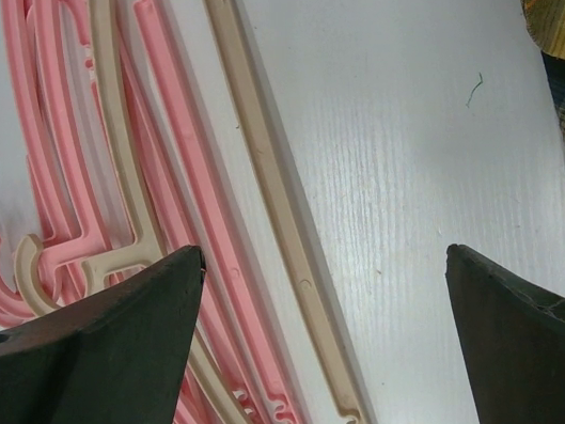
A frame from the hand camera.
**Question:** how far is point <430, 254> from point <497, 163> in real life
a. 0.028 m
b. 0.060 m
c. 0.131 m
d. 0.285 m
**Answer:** b

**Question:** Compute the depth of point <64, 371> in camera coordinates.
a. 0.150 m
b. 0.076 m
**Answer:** b

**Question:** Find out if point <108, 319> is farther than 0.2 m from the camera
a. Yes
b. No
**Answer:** b

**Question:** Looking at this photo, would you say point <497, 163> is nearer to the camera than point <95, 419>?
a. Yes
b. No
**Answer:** b

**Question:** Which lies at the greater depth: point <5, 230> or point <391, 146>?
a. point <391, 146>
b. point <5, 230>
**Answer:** b

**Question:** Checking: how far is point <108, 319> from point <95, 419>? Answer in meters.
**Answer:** 0.017 m

